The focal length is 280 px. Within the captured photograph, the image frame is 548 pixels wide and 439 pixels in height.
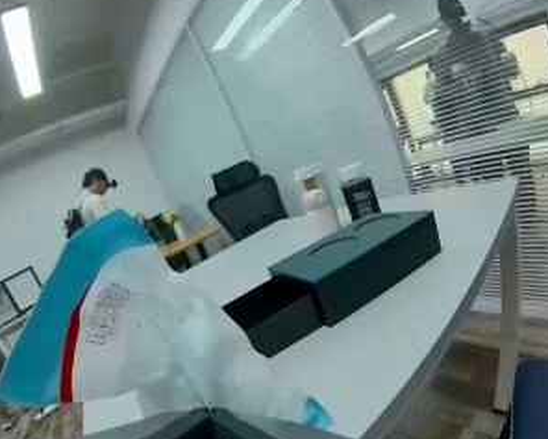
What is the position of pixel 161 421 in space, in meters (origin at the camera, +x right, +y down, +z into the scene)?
(-0.038, 0.073, 0.078)

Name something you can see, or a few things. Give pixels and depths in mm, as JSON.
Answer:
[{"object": "crinkly blue-and-white packet", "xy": [106, 321], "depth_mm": 96}]

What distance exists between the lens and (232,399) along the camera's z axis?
100mm

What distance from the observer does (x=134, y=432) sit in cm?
6.8

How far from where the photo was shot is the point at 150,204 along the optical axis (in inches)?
146.90

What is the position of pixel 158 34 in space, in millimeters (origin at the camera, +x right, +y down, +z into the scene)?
(-994, -1801, 2334)

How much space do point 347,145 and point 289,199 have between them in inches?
24.73

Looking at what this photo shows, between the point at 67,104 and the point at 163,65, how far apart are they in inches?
60.03

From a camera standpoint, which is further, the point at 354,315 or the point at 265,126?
the point at 265,126

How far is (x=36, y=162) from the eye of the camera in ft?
9.470

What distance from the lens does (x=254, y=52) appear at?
5.734ft

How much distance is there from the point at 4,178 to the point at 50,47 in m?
1.769

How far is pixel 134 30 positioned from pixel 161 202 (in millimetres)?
2232

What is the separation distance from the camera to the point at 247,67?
6.051 feet

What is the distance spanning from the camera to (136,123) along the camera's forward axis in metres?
3.489

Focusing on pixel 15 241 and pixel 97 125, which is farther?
pixel 97 125

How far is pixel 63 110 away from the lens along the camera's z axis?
283.7 centimetres

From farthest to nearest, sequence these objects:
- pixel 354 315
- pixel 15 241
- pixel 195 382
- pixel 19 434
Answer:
1. pixel 15 241
2. pixel 19 434
3. pixel 354 315
4. pixel 195 382
